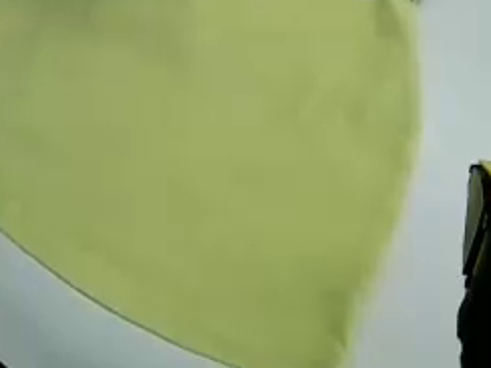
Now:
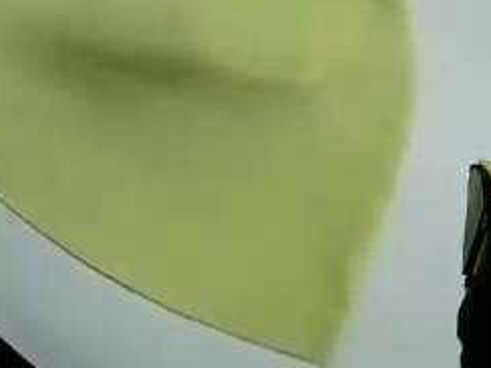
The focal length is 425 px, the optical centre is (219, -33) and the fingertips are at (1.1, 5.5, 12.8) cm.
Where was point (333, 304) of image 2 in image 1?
[331, 341]
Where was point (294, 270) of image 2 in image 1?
[292, 303]
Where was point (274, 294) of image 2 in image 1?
[271, 327]
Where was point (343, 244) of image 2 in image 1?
[343, 279]
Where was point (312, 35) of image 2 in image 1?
[316, 56]
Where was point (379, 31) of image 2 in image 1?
[383, 53]
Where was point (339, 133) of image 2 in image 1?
[341, 160]
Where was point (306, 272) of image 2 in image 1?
[305, 305]
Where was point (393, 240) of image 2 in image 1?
[395, 271]
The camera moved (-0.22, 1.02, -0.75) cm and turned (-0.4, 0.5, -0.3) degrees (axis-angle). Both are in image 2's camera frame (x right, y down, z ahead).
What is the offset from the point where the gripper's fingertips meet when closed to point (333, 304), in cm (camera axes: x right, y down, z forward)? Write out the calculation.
In image 1: (331, 341)
Lens distortion: too large to triangulate
Estimated depth ~ 14.1 cm
Right of the camera ~ 5.1 cm
Down from the camera ~ 15.1 cm
Offset = (right, down, depth) - fingertips = (5.1, 15.1, 14.1) - (1.1, 5.5, 12.8) = (4.0, 9.6, 1.3) cm
Would closing now pinch that exact spot? no
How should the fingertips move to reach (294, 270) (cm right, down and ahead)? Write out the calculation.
In image 1: (292, 303)
Lens distortion: too large to triangulate
Estimated depth ~ 15.7 cm
Right of the camera ~ 3.5 cm
Down from the camera ~ 13.9 cm
Offset = (right, down, depth) - fingertips = (3.5, 13.9, 15.7) - (1.1, 5.5, 12.8) = (2.4, 8.4, 2.9) cm
Would closing now pinch that exact spot? no
